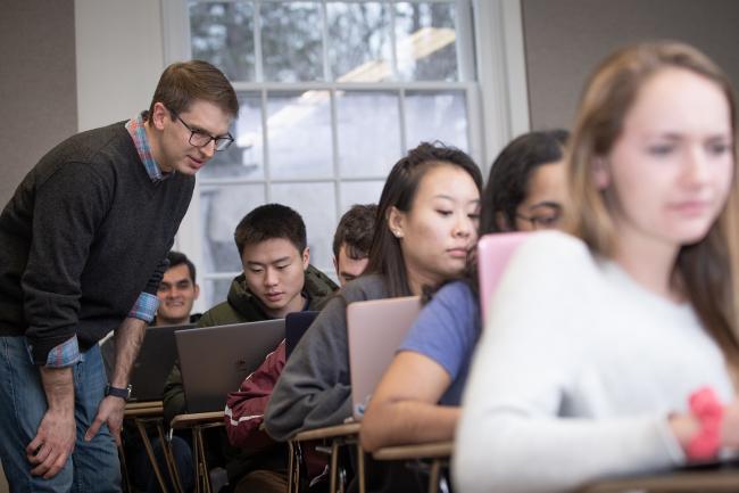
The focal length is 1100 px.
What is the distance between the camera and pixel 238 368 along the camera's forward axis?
3.17 m

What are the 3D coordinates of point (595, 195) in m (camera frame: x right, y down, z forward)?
(0.26, -0.06, 1.25)

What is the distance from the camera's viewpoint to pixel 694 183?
3.90 ft

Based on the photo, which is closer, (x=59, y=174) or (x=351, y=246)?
(x=59, y=174)

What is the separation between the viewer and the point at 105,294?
275 cm

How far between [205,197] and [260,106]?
1.68 ft

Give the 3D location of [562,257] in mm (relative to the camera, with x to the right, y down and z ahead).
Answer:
(212, 13, 1206)

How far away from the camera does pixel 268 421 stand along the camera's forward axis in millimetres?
2352

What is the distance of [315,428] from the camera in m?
2.27

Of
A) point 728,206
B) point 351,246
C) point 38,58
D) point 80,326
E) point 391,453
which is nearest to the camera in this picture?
point 728,206

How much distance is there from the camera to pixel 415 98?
5484 mm

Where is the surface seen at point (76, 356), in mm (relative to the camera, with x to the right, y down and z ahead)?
(-704, 265, 2635)

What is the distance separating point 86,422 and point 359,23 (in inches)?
123

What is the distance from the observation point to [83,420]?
280 cm

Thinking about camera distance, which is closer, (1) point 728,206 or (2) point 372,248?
(1) point 728,206

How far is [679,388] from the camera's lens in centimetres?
122

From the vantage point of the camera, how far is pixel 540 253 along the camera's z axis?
1.21m

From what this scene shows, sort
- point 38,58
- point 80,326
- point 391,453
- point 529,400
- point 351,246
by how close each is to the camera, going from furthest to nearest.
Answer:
1. point 38,58
2. point 351,246
3. point 80,326
4. point 391,453
5. point 529,400

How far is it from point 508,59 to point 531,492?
4.54m

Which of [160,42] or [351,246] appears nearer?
[351,246]

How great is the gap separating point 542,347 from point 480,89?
14.7 ft

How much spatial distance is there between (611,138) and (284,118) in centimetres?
416

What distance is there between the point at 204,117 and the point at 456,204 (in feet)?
2.58
